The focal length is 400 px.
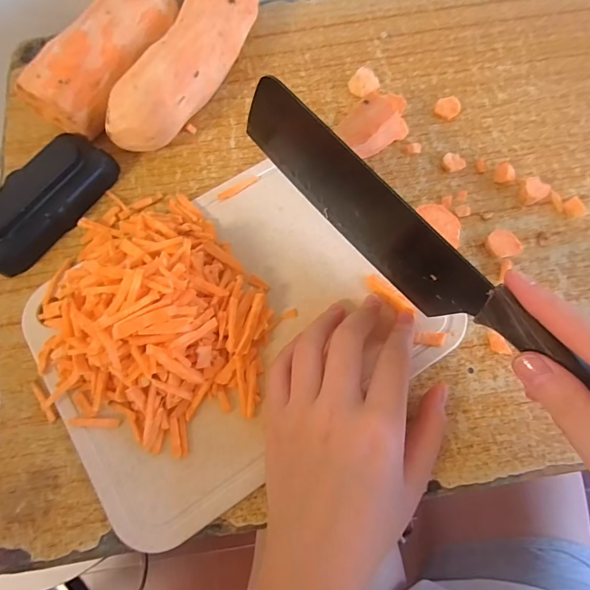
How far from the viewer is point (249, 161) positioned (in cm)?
28.3

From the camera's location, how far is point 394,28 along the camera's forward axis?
315mm

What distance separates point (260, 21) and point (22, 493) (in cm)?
35.9

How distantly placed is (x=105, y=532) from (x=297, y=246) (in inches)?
7.76

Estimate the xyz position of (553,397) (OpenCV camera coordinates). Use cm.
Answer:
(10.8, 4.3, 16.8)

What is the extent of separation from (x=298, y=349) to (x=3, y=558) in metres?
0.188

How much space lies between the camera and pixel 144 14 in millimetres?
260

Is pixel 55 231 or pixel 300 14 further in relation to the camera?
pixel 300 14

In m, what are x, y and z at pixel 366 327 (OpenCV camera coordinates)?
(0.040, 0.018, 0.224)

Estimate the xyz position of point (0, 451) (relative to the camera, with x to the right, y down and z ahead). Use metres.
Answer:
(-0.165, 0.088, 0.218)

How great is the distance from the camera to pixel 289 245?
0.264 m

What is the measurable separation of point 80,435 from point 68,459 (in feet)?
0.047

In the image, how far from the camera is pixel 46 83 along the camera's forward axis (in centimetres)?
23.5

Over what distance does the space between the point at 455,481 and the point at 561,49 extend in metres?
0.324

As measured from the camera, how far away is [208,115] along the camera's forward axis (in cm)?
29.1

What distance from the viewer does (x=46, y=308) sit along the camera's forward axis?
0.242 m

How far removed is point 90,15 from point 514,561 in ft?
1.811

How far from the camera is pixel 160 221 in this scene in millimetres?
246

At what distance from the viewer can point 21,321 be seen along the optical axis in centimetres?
24.0

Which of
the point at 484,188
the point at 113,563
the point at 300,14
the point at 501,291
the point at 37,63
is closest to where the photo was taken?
the point at 501,291

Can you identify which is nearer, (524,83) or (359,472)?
(359,472)

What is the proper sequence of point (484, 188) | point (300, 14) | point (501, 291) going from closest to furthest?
point (501, 291) < point (484, 188) < point (300, 14)

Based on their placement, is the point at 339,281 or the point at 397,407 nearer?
the point at 397,407
